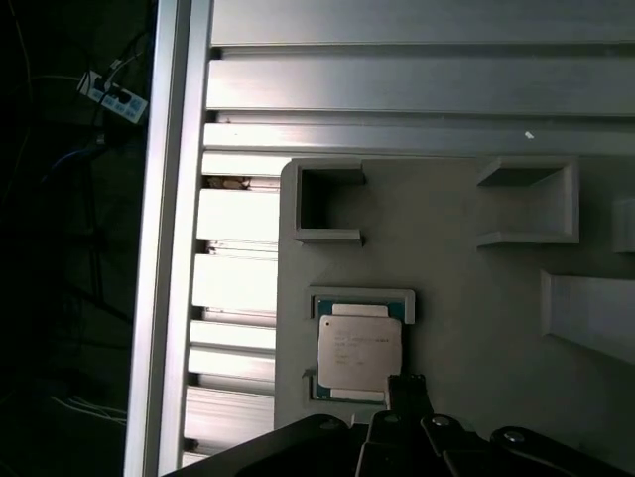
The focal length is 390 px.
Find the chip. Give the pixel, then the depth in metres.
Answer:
(359, 348), 0.199 metres

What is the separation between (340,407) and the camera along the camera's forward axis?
20.6 centimetres

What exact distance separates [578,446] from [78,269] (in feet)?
4.134

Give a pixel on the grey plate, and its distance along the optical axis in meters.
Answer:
(466, 258), 0.209 meters

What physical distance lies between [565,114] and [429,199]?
0.279 feet

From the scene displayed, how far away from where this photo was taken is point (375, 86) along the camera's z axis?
22.4cm

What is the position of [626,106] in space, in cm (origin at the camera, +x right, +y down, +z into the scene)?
(16.2, -7.3, 20.3)

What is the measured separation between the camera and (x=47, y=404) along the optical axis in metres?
1.147

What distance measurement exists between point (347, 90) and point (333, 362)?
0.151 meters

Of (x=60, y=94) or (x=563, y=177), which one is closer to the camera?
(x=563, y=177)

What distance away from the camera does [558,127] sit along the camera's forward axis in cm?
20.9

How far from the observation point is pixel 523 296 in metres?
0.204

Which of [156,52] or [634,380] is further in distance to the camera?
[156,52]

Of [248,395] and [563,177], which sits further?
[248,395]

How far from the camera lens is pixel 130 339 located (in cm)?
110.7

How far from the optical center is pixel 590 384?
0.198m

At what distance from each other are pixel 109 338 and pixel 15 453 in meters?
0.468

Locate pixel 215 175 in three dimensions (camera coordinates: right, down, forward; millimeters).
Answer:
(-61, -43, 239)

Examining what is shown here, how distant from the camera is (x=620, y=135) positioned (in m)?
0.204
